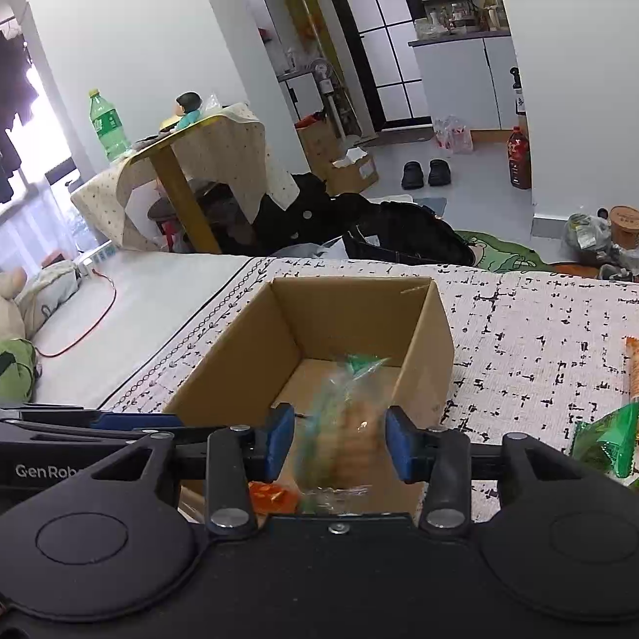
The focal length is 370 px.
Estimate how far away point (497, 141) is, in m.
2.00
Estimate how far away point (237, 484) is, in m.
0.07
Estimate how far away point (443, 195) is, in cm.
160.9
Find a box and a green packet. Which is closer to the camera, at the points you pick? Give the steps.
Box: at (275, 353), depth ≈ 33.5 cm
Green packet: at (603, 445), depth ≈ 16.8 cm
Compare the depths: 16.8 < 33.5
Answer: green packet
